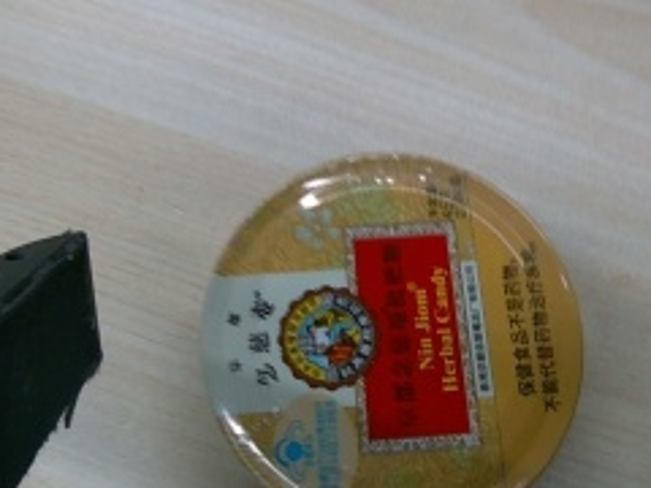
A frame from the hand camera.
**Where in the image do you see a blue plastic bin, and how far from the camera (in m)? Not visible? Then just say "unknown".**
unknown

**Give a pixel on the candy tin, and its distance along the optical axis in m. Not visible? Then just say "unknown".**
(391, 345), 0.11 m

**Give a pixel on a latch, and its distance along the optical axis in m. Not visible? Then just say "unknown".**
unknown

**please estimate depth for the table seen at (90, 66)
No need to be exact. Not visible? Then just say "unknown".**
0.15 m

